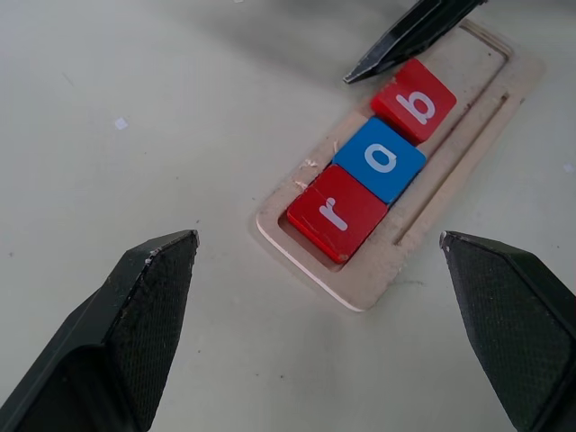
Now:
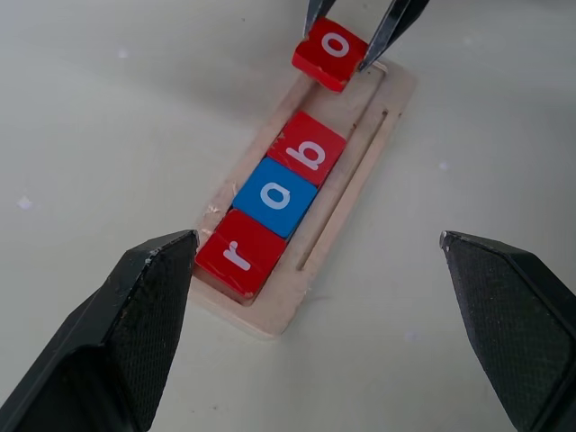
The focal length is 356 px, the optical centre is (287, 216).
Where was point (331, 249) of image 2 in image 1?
[432, 229]
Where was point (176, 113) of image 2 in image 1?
[282, 61]
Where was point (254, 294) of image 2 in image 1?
[346, 259]
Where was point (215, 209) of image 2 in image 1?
[313, 163]
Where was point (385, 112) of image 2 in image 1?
[505, 96]
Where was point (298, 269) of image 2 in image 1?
[394, 243]
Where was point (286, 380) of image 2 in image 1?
[367, 362]
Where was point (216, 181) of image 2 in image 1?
[316, 135]
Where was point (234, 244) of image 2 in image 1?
[331, 201]
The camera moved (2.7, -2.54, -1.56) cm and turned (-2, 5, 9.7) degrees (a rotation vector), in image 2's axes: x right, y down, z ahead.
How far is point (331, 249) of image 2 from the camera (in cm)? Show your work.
In image 1: (432, 229)
Lens distortion: small
With the camera's turn undone = (432, 229) rotated by (2, -5, -9.7) degrees = (396, 195)
Disparity in x = 396 - 331 = 65 px
Pixels from centre = 396 - 287 = 109 px
Depth = (focal length × move right - pixels from centre × move ahead) / disparity = (356 × 2.7 - 109 × (-1.56)) / 65 = (961.2 - (-170.04)) / 65 = 1131.24 / 65 = 17.4 cm
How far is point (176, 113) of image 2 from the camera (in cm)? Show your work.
In image 1: (282, 61)
Lens distortion: small
With the camera's turn undone = (282, 61) rotated by (2, -5, -9.7) degrees = (223, 50)
Disparity in y = 50 - 113 = -63 px
Pixels from centre = 50 - 216 = -166 px
Depth = (focal length × move down - pixels from centre × move ahead) / disparity = (356 × (-2.54) - (-166) × (-1.56)) / (-63) = (-904.24 - 258.96) / (-63) = -1163.2 / (-63) = 18.5 cm
